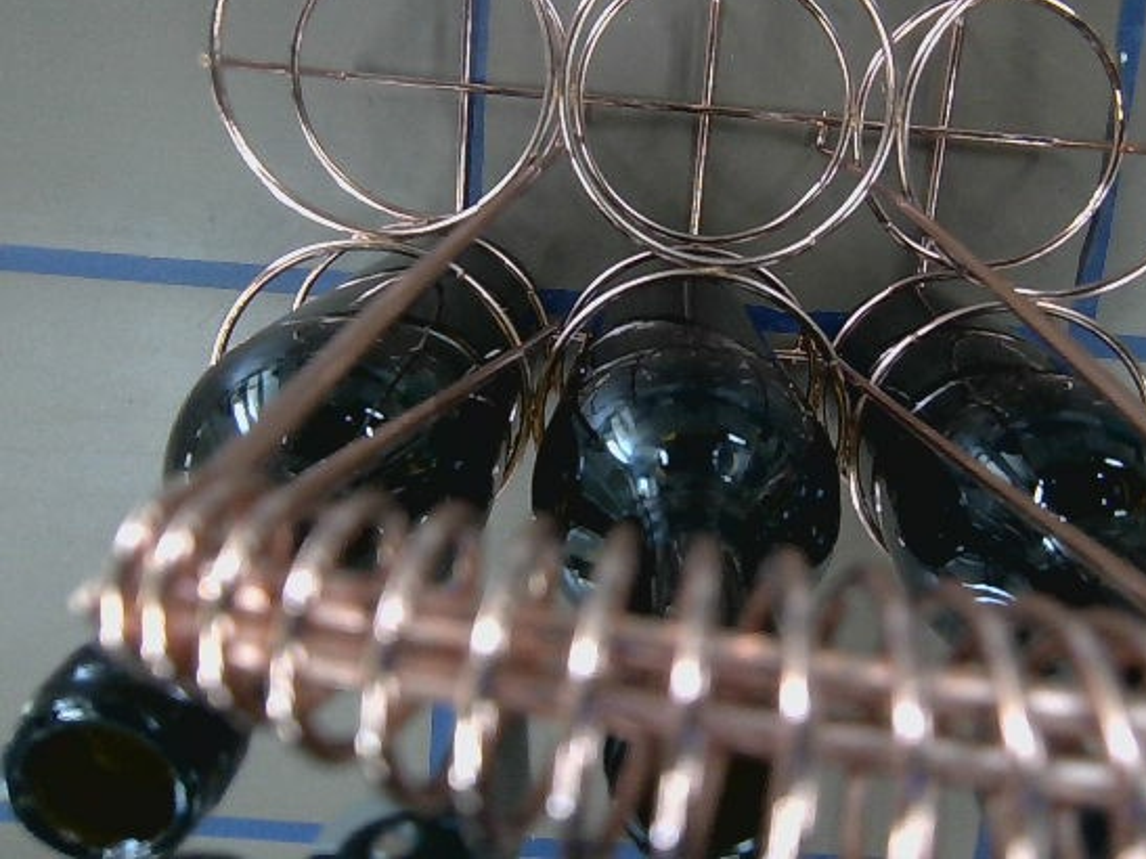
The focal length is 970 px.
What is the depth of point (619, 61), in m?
0.35
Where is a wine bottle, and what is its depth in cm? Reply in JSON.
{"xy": [118, 763], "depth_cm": 12.7}
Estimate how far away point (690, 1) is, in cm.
35.0
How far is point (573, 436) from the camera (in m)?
0.22
